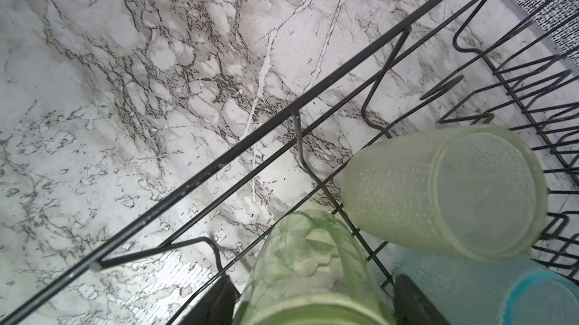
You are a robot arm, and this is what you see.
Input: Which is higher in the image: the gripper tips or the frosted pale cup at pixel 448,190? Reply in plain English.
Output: In the image, the frosted pale cup at pixel 448,190 appears higher than the gripper tips.
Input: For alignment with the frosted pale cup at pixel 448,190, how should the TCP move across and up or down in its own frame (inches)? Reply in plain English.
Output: The sideways and vertical offset from the gripper's axis to the frosted pale cup at pixel 448,190 is 2.4 inches right and 1.3 inches up.
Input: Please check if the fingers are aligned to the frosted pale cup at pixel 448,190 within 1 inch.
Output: no
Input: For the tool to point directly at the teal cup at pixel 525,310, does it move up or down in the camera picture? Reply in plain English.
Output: To point straight at the teal cup at pixel 525,310, the robot's hand shifts in its camera picture down.
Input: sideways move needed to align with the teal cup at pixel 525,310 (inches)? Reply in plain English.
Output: Seen from the wrist camera, the teal cup at pixel 525,310 is offset from the fingertips by 4.3 inches right.
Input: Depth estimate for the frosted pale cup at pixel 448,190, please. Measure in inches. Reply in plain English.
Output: Relative to the camera, the frosted pale cup at pixel 448,190 sits at a depth of 3.9 inches.
